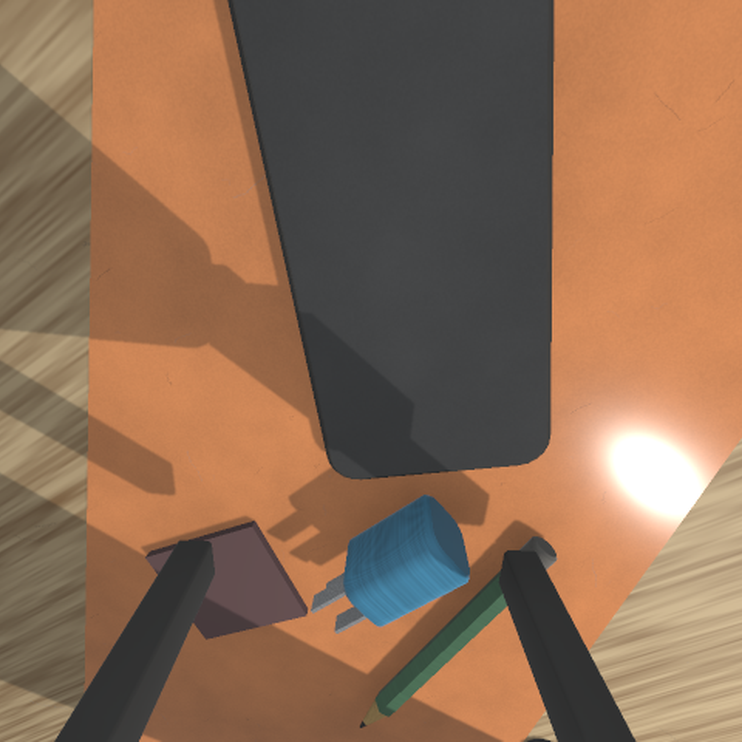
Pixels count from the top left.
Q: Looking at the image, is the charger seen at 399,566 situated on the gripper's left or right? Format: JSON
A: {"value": "right"}
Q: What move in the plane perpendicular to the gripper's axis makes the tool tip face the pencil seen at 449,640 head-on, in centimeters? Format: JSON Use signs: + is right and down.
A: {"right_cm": 3.6, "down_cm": 5.0}
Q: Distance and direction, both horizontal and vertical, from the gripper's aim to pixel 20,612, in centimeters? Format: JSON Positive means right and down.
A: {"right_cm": -15.8, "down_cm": 6.1}
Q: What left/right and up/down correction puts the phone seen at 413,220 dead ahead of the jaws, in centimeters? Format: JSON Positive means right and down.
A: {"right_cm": 1.5, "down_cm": -10.9}
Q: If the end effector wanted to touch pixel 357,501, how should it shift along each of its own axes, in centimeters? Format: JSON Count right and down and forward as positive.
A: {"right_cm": 0.0, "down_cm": -1.0, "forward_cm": 1.8}
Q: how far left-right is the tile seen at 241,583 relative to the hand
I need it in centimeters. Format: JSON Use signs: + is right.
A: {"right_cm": -4.8}
